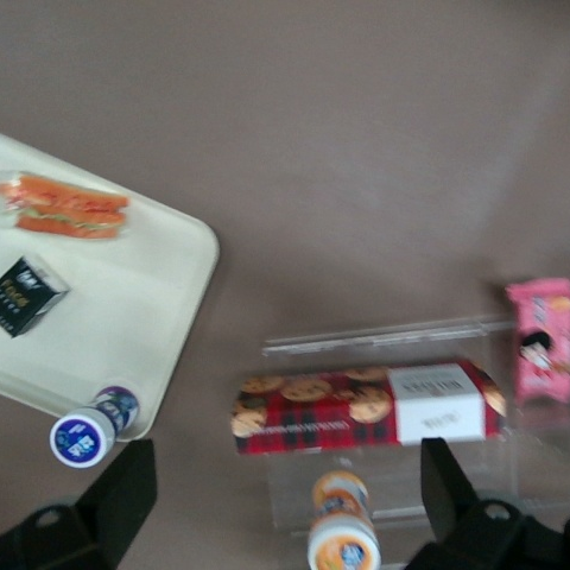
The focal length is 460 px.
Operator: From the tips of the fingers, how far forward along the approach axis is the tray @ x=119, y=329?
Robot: I'd say 34.3 cm.
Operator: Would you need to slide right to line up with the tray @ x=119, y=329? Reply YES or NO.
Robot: NO.
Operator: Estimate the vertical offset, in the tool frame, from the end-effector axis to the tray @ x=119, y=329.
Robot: Move the gripper 3.9 cm down.
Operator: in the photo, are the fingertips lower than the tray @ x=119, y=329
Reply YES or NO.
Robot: YES.
